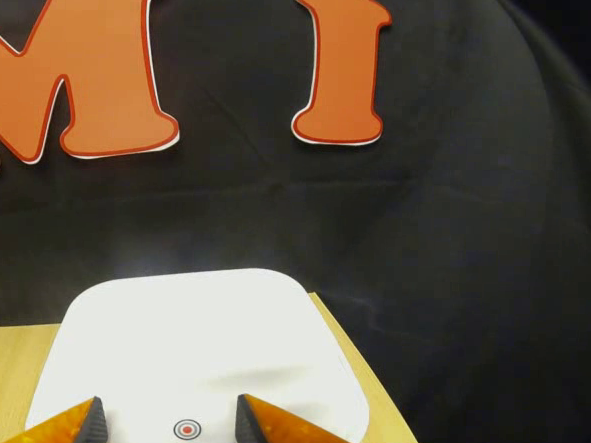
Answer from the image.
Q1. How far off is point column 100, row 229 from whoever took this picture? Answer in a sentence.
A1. It's 15 in away.

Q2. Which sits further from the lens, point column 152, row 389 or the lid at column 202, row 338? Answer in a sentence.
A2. It would be the lid at column 202, row 338.

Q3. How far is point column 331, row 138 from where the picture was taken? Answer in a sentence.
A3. It's about 17 in away.

